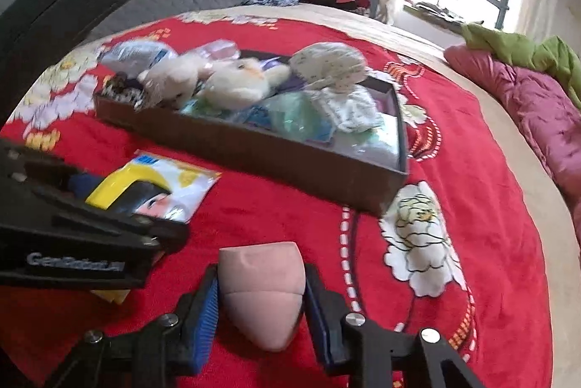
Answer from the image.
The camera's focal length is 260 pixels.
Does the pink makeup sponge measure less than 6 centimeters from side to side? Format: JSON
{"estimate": true}
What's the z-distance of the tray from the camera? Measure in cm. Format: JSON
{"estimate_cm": 17.8}
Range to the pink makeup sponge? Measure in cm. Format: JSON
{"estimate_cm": 9.5}
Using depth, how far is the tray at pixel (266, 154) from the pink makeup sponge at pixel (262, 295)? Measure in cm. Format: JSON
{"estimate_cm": 10.8}
